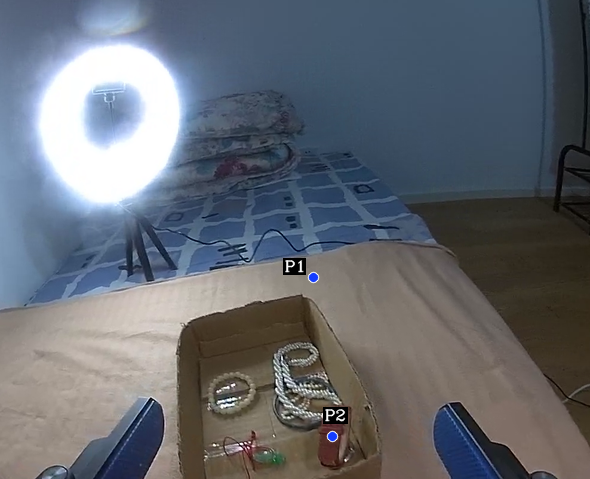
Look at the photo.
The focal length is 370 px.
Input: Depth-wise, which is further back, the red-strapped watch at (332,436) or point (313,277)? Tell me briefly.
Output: Point (313,277), I'd say.
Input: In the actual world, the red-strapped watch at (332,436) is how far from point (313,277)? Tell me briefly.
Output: Just about 37.1cm.
